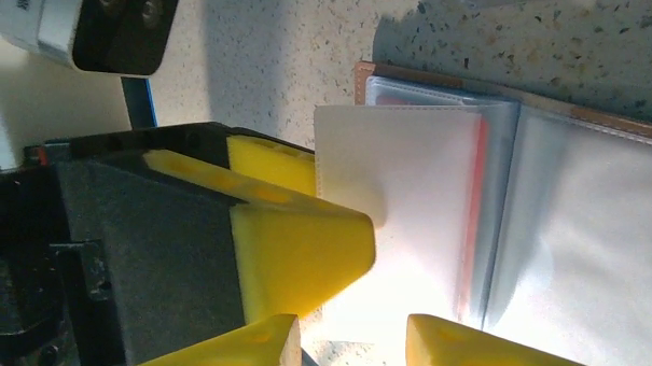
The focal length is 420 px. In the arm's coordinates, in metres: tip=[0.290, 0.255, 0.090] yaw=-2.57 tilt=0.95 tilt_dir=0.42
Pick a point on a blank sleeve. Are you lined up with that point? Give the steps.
Blank sleeve: pixel (399, 185)
Spot straight below the gripper: (543, 238)
Gap right in the picture: about -0.032 m
Gap up in the picture: about 0.017 m
Picture right, in the arm's axes = (cos(yaw), sin(yaw)) = (cos(-2.57), sin(-2.57)) = (-0.841, -0.541)
Picture up, in the arm's axes = (-sin(yaw), cos(yaw)) = (0.541, -0.841)
Move = gap right * picture right + gap up * picture up = -0.032 * (-0.841, -0.541) + 0.017 * (0.541, -0.841) = (0.036, 0.003) m
New position = tip + move = (0.290, 0.255) + (0.036, 0.003) = (0.326, 0.258) m
Distance to move = sqrt(0.036^2 + 0.003^2) = 0.036 m
Lined up (within 0.02 m)? 0.036 >= 0.02, so no
